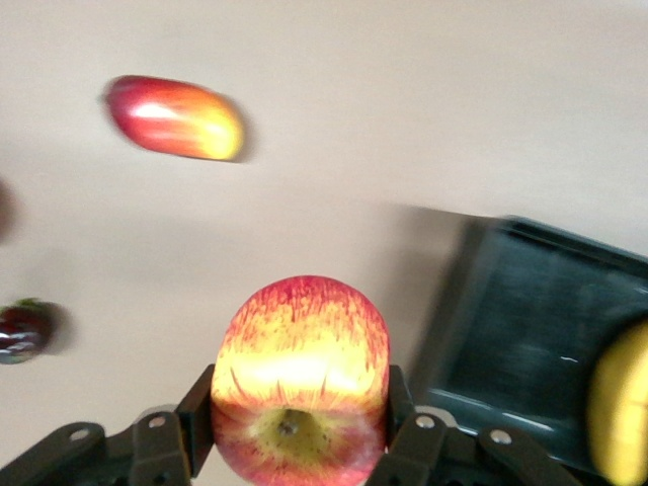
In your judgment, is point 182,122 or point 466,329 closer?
point 182,122

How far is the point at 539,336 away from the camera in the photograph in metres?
0.395

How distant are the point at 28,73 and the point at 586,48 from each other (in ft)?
1.708

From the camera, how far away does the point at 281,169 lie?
1.251 feet

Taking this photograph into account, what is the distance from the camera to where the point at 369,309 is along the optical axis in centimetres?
14.6

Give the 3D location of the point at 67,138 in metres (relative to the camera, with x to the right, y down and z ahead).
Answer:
(-0.259, -0.109, 0.388)

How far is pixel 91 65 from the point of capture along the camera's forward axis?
1.222ft

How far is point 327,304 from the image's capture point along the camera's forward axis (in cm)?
13.8

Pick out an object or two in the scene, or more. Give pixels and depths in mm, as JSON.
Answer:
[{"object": "apple", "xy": [300, 365], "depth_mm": 118}]

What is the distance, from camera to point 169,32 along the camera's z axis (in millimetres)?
363

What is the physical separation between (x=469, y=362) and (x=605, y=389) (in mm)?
127

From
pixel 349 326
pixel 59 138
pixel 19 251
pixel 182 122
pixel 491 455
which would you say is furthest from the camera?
pixel 19 251

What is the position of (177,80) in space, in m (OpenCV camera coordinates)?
(-0.142, -0.159, 0.371)

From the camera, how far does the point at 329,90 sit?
365 mm

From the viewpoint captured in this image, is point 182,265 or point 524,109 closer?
point 524,109

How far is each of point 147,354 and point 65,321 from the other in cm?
9.7

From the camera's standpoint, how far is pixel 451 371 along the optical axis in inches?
16.07

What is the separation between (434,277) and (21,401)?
0.486 meters
